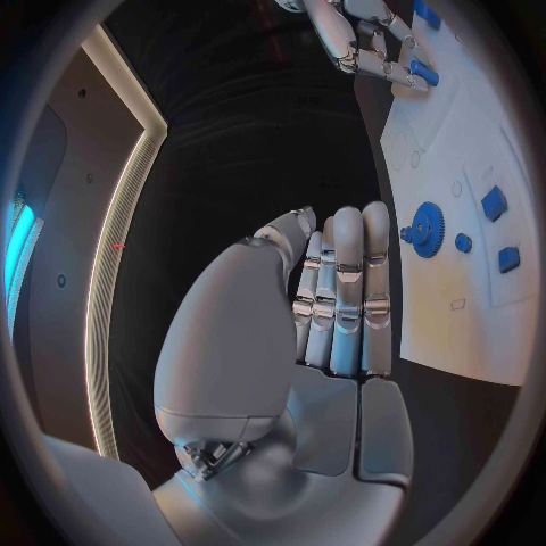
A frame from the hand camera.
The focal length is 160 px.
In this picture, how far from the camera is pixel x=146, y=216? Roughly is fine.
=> 1001 millimetres from the camera.
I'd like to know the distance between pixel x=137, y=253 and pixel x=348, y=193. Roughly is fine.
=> About 1523 millimetres.
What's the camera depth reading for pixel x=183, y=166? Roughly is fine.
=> Pixel x=183, y=166 sits about 1005 millimetres away.
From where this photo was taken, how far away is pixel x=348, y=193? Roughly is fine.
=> It's 688 millimetres away.
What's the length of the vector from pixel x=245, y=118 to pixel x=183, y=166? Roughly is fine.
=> It's about 575 millimetres.
